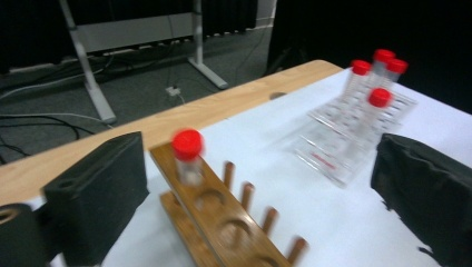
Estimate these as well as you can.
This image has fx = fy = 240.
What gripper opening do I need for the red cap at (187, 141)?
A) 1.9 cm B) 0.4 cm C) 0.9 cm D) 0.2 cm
A) 1.9 cm
